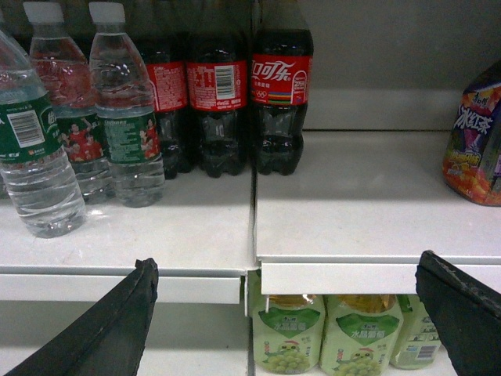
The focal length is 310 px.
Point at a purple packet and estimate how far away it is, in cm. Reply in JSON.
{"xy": [473, 141], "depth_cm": 36.2}
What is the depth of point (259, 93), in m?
0.395
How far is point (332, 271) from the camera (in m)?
0.299
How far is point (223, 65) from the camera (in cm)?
37.3
